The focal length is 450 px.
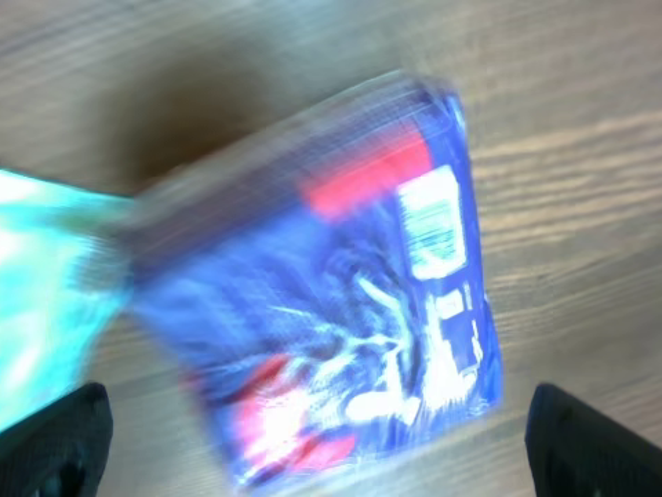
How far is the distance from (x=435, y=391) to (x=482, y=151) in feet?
0.362

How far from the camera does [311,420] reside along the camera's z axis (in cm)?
17.5

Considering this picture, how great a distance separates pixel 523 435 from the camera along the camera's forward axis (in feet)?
0.293

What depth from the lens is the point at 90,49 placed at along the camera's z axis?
6.52 inches

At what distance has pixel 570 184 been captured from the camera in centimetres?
22.6

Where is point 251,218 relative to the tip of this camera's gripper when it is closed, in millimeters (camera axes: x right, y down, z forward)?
(-20, -43, 44)

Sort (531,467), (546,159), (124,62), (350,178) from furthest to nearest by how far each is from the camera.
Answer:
1. (546,159)
2. (124,62)
3. (350,178)
4. (531,467)

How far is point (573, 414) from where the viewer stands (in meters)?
0.078

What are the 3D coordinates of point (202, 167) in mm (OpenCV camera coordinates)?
(-55, -35, 190)

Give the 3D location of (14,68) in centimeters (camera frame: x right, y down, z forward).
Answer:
(-12.0, -6.8, 16.3)

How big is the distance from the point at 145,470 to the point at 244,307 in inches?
6.29

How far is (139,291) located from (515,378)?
22.1cm

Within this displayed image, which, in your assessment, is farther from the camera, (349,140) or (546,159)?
(546,159)

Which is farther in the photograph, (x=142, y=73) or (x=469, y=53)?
(x=469, y=53)

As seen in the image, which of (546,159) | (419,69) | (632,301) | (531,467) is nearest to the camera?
(531,467)

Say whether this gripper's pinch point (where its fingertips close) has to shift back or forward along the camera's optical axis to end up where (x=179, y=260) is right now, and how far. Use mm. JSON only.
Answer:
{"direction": "forward", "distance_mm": 44}

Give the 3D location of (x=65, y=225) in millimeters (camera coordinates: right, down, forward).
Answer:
(-114, -10, 187)

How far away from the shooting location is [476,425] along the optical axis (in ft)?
0.910

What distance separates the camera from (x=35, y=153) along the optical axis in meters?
0.175

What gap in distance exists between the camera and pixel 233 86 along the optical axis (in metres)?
0.180

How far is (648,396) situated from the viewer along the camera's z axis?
0.967 ft

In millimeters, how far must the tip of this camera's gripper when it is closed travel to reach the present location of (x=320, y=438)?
94

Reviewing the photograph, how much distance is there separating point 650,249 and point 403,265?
0.585 feet

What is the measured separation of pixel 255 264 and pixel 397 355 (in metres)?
0.065

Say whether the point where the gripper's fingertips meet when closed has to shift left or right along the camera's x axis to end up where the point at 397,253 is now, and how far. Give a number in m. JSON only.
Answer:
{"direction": "right", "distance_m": 0.027}

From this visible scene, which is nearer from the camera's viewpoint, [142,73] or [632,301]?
[142,73]

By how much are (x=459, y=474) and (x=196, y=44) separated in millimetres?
288
